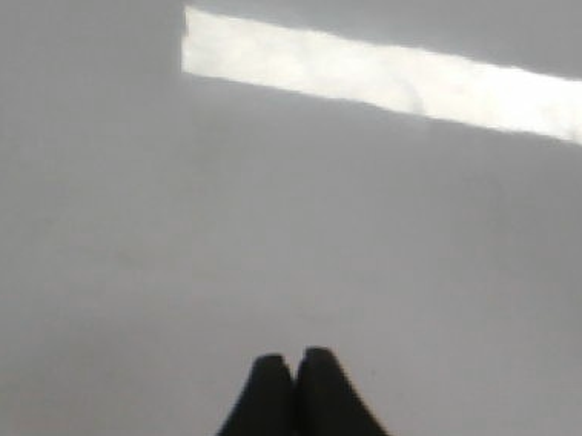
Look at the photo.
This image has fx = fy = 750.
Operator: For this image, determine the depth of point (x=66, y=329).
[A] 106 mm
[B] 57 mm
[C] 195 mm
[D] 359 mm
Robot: C
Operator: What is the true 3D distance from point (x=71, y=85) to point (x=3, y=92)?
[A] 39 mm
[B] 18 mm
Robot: B
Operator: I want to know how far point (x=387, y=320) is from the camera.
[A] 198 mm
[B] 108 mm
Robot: A
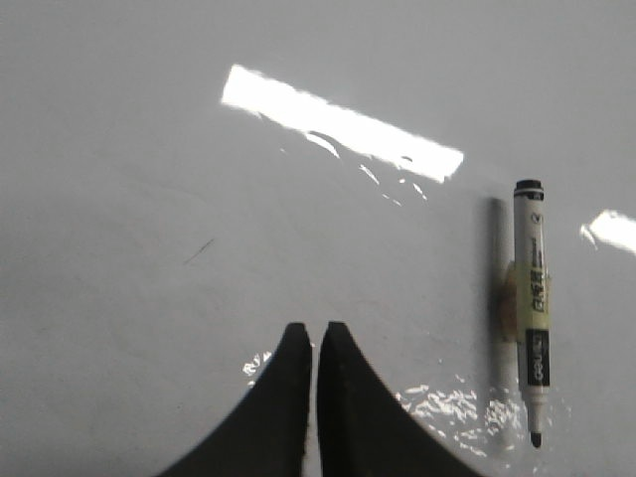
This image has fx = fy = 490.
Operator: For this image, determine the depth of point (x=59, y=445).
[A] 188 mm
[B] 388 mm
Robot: A
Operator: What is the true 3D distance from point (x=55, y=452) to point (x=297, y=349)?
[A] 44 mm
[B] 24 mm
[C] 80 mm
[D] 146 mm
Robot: D
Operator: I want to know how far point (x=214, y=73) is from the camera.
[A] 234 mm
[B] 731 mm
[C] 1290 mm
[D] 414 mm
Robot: A
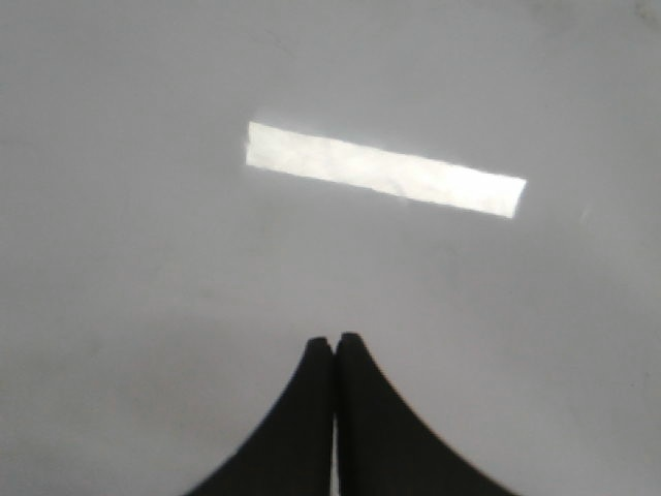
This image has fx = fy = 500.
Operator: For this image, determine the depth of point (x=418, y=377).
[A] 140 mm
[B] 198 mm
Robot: B
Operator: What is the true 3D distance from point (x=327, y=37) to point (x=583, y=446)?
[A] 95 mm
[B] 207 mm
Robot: B
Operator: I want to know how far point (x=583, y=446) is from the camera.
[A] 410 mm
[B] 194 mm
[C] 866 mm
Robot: B
